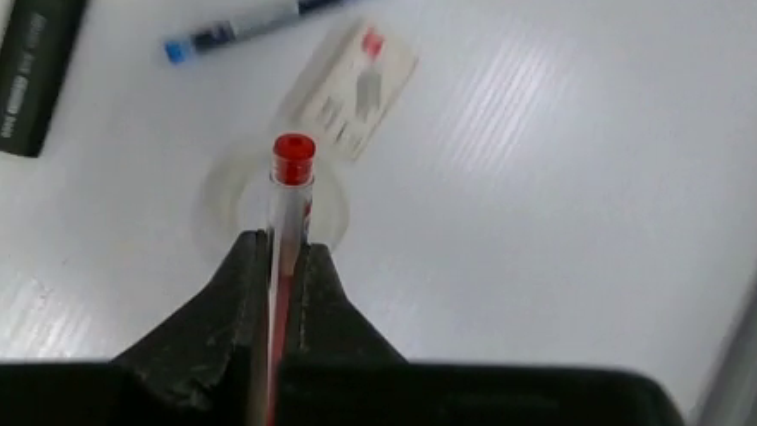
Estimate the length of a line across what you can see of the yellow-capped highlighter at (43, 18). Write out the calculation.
Real span ≈ 2.4 cm
Opposite edges: (11, 9), (78, 28)
Apparent span = √((78 - 11)² + (28 - 9)²) = 70 px
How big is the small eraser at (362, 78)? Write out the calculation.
Real span ≈ 5.3 cm
Opposite edges: (320, 143), (391, 37)
Apparent span = √((391 - 320)² + (143 - 37)²) = 128 px
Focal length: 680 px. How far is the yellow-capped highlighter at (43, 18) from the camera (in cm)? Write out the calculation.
Depth = focal length · real span / apparent span = 680 · 2.4 / 70 = 23.3 cm
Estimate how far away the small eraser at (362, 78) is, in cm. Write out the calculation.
Depth = focal length · real span / apparent span = 680 · 5.3 / 128 = 28.2 cm
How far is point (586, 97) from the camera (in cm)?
32.1
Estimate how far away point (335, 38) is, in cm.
28.5
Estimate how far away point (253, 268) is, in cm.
12.0
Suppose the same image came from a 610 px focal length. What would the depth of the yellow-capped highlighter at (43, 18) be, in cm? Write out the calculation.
Depth = focal length · real span / apparent span = 610 · 2.4 / 70 = 20.9 cm
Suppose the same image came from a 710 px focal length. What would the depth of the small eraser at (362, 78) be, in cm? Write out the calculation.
Depth = focal length · real span / apparent span = 710 · 5.3 / 128 = 29.4 cm
